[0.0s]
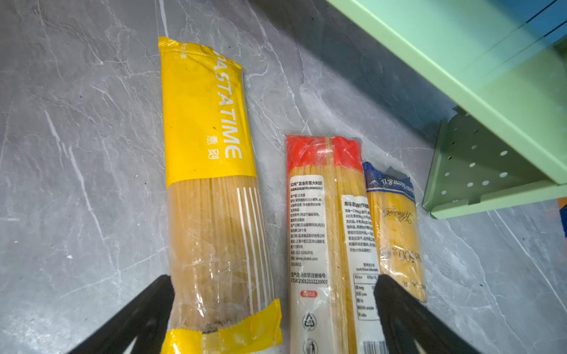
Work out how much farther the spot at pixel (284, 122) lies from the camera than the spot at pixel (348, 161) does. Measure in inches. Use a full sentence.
Compared with the spot at pixel (348, 161), the spot at pixel (284, 122) is farther from the lens by 1.5 in.
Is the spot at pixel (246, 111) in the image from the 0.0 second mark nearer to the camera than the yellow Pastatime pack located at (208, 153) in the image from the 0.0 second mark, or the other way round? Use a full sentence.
Between the yellow Pastatime pack located at (208, 153) in the image from the 0.0 second mark and the spot at pixel (246, 111) in the image from the 0.0 second mark, the one more in the foreground is the yellow Pastatime pack located at (208, 153) in the image from the 0.0 second mark.
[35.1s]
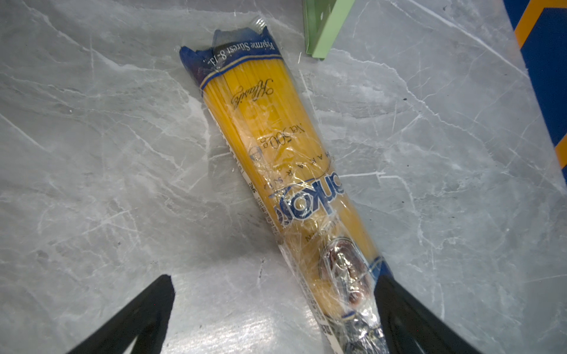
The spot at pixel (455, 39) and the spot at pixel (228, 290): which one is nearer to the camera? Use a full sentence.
Out of the spot at pixel (455, 39) and the spot at pixel (228, 290), closest to the camera is the spot at pixel (228, 290).
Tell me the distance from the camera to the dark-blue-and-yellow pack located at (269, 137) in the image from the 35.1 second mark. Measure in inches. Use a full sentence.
In camera coordinates, the dark-blue-and-yellow pack located at (269, 137) in the image from the 35.1 second mark has a depth of 5.4 in.
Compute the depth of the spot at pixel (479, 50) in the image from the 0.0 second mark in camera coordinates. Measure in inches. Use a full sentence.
Measured from the camera, the spot at pixel (479, 50) in the image from the 0.0 second mark is 6.5 in away.
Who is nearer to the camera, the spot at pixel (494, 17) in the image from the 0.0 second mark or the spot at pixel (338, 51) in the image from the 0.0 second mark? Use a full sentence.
Comparing how far the spot at pixel (494, 17) in the image from the 0.0 second mark and the spot at pixel (338, 51) in the image from the 0.0 second mark are from the camera, the nearer is the spot at pixel (494, 17) in the image from the 0.0 second mark.
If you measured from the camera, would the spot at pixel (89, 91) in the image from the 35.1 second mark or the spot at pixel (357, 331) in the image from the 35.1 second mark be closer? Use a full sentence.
Looking at the spot at pixel (89, 91) in the image from the 35.1 second mark and the spot at pixel (357, 331) in the image from the 35.1 second mark, the camera sits closer to the spot at pixel (357, 331) in the image from the 35.1 second mark.
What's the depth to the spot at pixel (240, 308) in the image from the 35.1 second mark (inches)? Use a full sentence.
The camera is separated from the spot at pixel (240, 308) in the image from the 35.1 second mark by 5.8 in.
